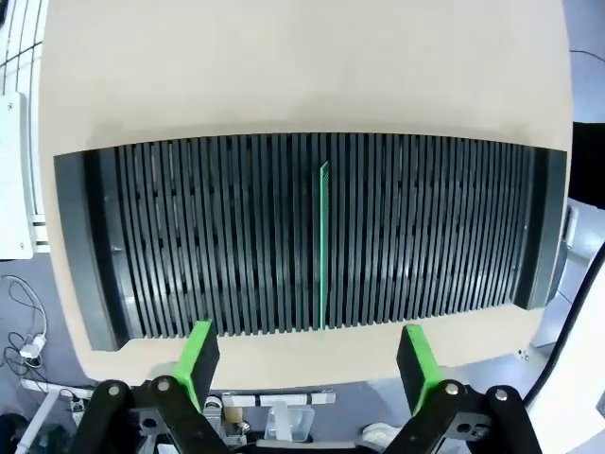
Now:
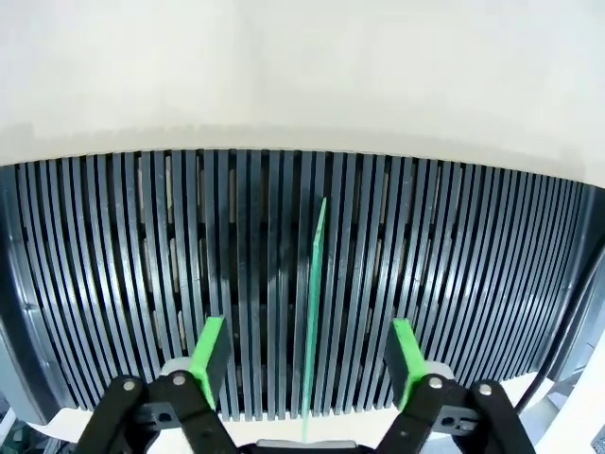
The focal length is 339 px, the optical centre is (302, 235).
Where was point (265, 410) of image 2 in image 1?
[293, 324]
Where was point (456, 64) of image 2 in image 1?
[410, 69]
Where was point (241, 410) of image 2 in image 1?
[276, 327]
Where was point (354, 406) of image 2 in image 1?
[361, 321]
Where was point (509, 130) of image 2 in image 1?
[456, 111]
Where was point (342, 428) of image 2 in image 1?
[354, 348]
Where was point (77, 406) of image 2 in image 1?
[144, 335]
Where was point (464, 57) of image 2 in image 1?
[417, 63]
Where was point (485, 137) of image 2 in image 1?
[437, 117]
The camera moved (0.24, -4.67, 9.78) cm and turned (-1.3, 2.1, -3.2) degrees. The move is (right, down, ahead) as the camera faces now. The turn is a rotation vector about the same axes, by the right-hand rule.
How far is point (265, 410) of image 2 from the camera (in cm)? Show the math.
Same point in image 1: (293, 324)
Lens distortion: too large to triangulate
Estimated depth ≈ 21.6 cm
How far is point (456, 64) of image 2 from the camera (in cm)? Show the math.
Same point in image 1: (410, 69)
Lens distortion: too large to triangulate
Estimated depth ≈ 17.8 cm
